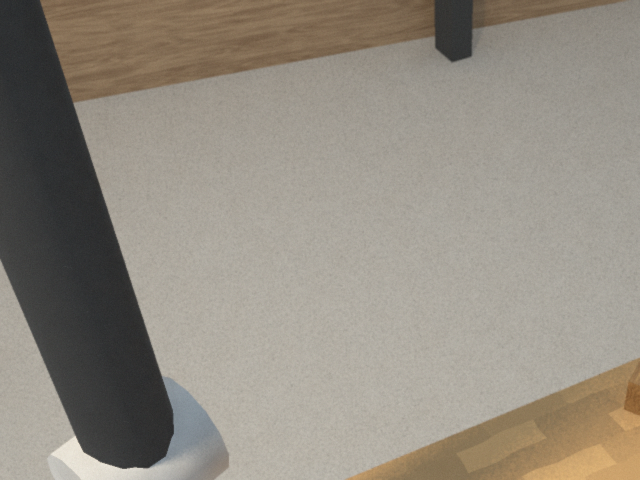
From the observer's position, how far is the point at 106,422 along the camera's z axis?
16.72 inches

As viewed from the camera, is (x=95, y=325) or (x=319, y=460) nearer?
(x=95, y=325)

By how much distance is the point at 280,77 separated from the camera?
2865 mm

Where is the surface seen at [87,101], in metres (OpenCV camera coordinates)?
(-0.701, -0.417, 2.853)

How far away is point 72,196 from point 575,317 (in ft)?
5.766

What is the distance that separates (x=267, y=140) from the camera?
260.7 centimetres

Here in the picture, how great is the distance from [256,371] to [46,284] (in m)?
1.596

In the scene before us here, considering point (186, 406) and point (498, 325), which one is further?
point (498, 325)

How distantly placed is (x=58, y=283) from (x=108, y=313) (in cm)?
2.8

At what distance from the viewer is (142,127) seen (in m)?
2.714

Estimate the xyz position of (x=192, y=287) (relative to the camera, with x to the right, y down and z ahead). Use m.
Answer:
(-0.292, 0.109, 2.167)

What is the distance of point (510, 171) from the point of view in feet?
7.881

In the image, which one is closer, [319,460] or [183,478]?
[183,478]

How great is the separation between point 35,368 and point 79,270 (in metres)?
1.733

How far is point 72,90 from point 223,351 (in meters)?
1.198

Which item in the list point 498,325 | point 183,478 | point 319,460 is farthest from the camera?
point 498,325

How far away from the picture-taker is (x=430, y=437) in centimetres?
178.4

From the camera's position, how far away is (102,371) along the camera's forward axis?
40.8 cm

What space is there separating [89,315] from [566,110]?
236.7 centimetres

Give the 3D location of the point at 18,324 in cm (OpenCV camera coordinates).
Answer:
(-67.6, 18.9, 212.2)

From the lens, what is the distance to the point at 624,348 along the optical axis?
6.276ft

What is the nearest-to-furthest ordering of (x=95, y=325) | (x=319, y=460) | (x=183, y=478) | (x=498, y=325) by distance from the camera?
(x=95, y=325) < (x=183, y=478) < (x=319, y=460) < (x=498, y=325)

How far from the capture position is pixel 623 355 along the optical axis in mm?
1899
